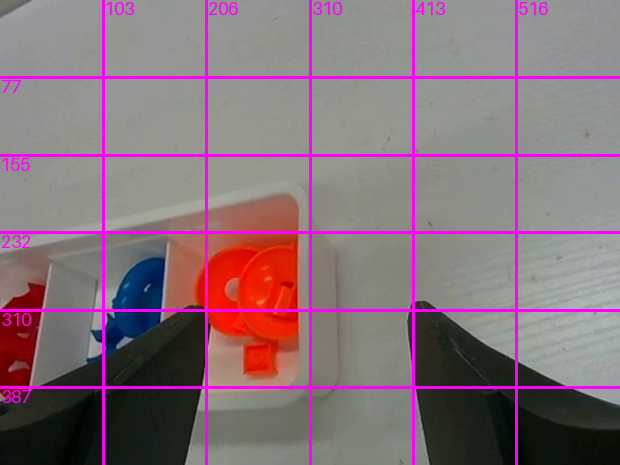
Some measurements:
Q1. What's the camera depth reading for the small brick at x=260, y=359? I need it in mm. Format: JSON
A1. {"answer_mm": 261}

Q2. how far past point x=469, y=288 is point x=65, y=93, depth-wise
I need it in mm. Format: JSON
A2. {"answer_mm": 192}

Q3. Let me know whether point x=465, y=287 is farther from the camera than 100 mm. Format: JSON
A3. {"answer": true}

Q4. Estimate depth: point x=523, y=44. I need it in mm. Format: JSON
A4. {"answer_mm": 277}

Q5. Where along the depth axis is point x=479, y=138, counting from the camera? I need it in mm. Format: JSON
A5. {"answer_mm": 268}

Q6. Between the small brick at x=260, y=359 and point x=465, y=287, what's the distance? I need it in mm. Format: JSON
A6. {"answer_mm": 109}

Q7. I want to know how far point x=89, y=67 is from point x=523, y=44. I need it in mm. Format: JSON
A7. {"answer_mm": 341}

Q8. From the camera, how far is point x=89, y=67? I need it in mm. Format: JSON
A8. {"answer_mm": 434}

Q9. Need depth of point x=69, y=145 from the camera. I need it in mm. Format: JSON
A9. {"answer_mm": 409}

